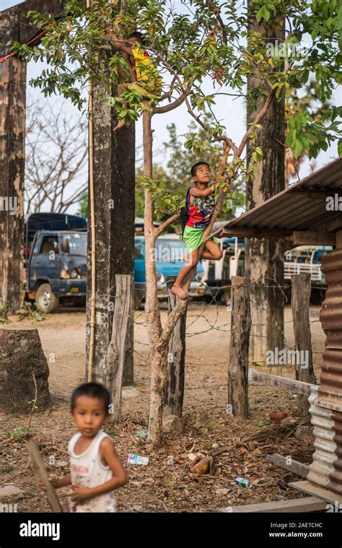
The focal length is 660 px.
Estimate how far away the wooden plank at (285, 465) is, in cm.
543.4
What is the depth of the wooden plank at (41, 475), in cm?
335.7
